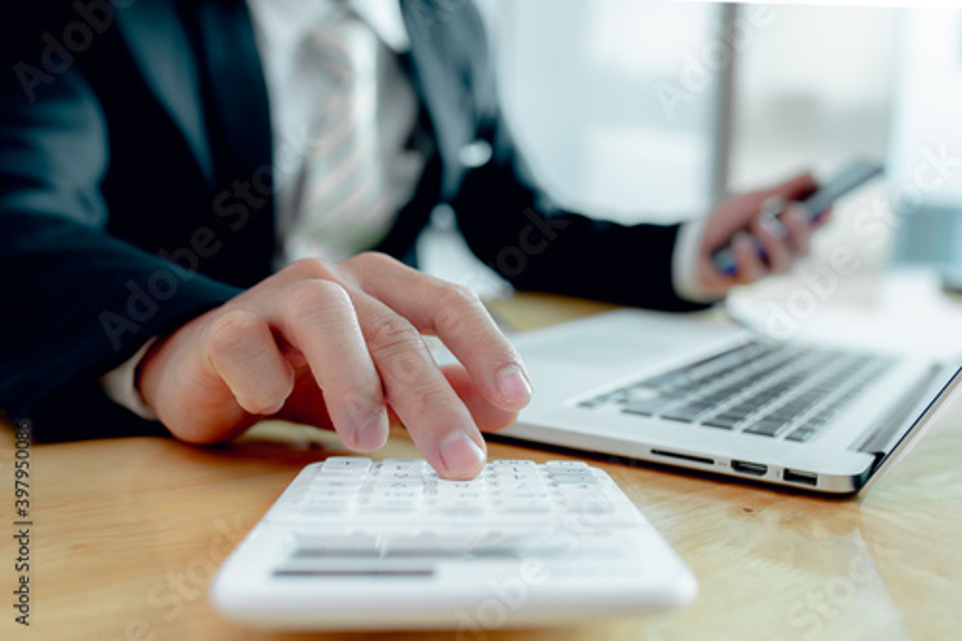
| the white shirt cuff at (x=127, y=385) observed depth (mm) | 775 |
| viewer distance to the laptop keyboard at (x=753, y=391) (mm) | 838 |
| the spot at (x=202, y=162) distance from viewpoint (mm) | 1087 |
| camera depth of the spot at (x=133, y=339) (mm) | 756 |
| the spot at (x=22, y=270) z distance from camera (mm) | 804 |
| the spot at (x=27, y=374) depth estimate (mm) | 771 |
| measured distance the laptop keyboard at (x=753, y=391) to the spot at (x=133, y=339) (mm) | 394 |
